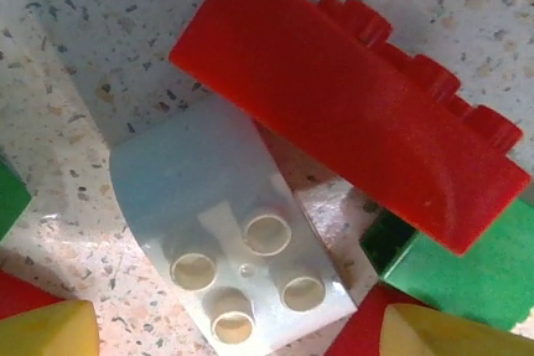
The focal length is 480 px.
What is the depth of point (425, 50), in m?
0.106
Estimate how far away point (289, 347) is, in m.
0.131
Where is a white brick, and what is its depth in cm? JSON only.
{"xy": [226, 246], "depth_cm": 9.7}
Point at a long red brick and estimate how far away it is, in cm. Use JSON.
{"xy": [351, 108], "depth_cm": 7.7}
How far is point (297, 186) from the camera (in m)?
0.115
